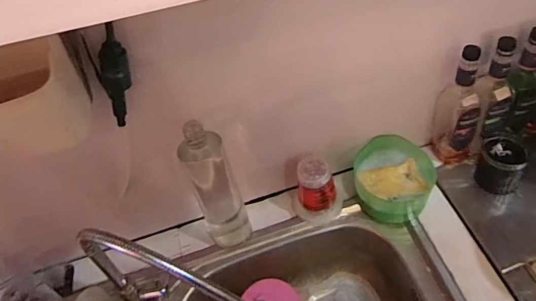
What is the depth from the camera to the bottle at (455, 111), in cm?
78.1
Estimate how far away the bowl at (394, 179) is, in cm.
78.9
